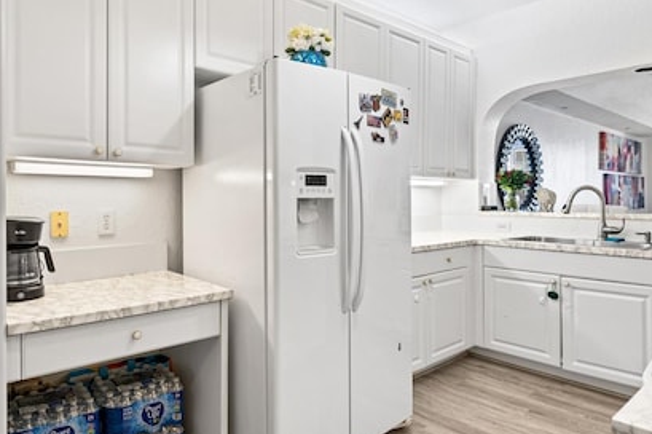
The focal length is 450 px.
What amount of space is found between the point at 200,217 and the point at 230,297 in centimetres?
47

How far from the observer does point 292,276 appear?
1.83 metres

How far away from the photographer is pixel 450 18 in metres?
3.82

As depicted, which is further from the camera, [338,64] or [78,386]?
[338,64]

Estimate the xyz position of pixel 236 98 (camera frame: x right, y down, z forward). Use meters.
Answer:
(-0.40, -0.52, 1.93)

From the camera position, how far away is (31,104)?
1610 mm

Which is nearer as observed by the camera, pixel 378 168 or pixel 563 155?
pixel 378 168

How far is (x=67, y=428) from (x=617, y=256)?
2950mm

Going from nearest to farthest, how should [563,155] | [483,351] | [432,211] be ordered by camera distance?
[483,351] < [432,211] < [563,155]

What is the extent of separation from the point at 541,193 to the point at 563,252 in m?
1.05

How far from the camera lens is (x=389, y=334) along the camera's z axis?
227 centimetres

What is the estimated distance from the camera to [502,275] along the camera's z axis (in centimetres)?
330

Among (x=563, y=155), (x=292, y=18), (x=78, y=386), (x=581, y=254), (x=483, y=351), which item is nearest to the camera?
(x=78, y=386)

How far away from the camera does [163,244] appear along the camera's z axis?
2330mm

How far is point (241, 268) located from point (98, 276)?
759 millimetres

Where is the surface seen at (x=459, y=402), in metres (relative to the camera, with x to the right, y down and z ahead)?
(0.75, 1.06, 2.77)

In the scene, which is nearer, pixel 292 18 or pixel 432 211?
pixel 292 18

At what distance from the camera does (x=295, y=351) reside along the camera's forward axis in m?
1.85

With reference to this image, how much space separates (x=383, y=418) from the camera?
7.38ft

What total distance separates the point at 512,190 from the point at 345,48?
6.78ft

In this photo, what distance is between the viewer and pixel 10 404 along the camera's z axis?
172 centimetres

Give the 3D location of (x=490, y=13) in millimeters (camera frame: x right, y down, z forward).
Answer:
(1305, -1651, 3775)

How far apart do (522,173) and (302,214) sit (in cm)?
269
